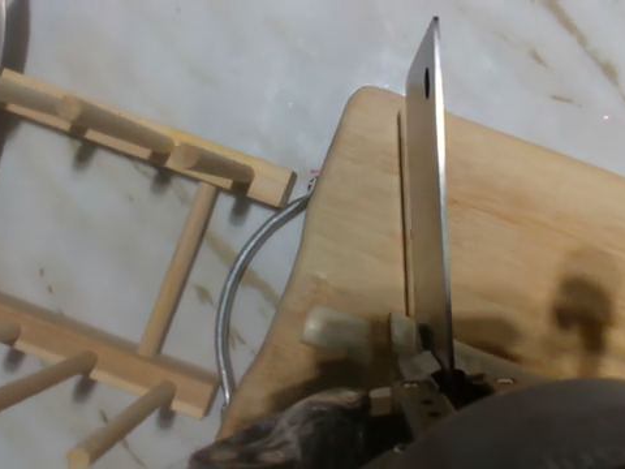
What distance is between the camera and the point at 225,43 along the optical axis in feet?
1.026

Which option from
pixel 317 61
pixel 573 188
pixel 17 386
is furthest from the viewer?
pixel 317 61

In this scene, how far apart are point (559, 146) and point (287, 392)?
188 mm

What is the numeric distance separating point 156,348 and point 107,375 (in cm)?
2.7

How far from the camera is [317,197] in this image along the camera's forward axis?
0.293m

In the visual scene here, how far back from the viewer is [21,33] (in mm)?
321

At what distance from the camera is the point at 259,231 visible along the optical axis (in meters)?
0.309

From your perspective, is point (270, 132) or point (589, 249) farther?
point (270, 132)

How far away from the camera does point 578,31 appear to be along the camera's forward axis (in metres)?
0.299

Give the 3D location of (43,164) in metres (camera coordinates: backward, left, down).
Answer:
(-0.322, 0.143, -0.037)

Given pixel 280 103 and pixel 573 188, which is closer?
pixel 573 188

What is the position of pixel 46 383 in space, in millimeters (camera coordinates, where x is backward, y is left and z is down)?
(-258, 114, 64)

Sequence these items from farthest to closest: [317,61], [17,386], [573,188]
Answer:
1. [317,61]
2. [573,188]
3. [17,386]

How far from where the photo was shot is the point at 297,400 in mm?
296

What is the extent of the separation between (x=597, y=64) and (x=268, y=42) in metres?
0.170

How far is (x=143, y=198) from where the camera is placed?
318 mm

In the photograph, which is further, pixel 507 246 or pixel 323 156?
pixel 323 156

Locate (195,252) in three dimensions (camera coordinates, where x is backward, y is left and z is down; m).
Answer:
(-0.310, 0.061, 0.009)

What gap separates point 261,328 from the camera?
0.313 meters

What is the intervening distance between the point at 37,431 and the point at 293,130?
8.38 inches

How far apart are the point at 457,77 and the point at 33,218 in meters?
0.237

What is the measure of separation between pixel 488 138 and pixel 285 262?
120mm

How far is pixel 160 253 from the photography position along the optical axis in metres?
0.318
